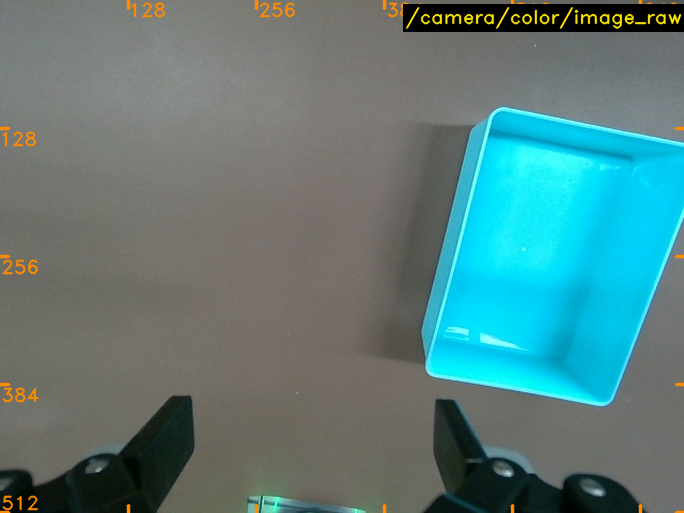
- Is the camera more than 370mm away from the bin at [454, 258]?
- yes
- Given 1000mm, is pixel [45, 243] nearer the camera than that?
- yes
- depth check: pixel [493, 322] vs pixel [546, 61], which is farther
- pixel [493, 322]
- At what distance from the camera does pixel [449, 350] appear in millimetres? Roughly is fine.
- 577mm
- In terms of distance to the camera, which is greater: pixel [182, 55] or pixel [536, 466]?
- pixel [536, 466]
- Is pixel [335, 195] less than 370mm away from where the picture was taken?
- no
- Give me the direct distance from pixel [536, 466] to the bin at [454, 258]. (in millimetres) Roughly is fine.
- 417mm
